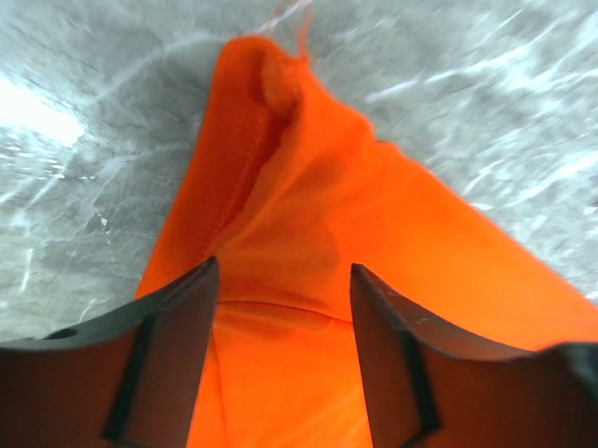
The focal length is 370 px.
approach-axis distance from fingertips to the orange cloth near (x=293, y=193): 3 cm
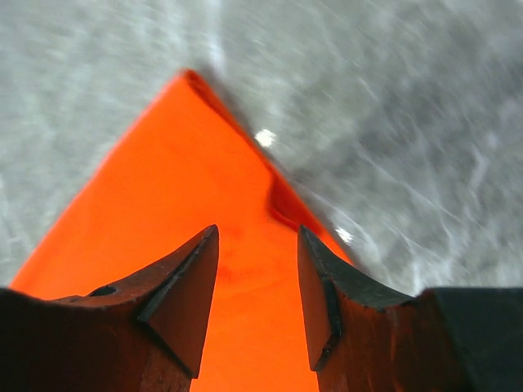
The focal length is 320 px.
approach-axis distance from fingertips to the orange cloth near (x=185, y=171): 6 cm
